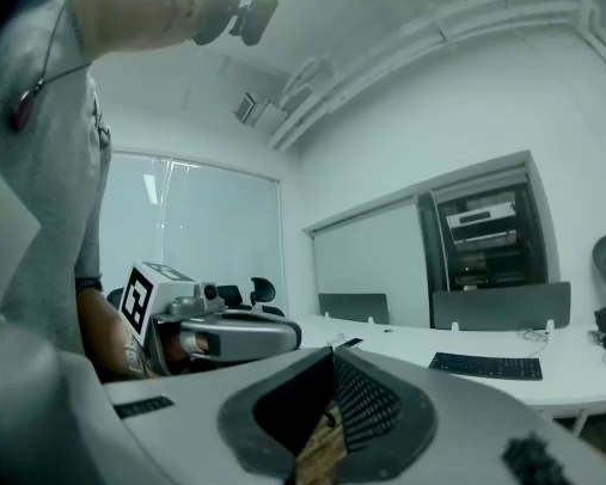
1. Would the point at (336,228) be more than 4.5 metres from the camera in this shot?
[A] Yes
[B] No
[B] No
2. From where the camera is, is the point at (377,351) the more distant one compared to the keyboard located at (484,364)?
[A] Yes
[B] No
[A] Yes
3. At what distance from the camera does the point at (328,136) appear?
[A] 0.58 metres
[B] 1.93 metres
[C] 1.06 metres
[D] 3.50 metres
[B] 1.93 metres
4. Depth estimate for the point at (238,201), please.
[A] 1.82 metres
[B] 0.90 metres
[A] 1.82 metres
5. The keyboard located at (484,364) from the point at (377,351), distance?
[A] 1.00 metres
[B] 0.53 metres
[B] 0.53 metres
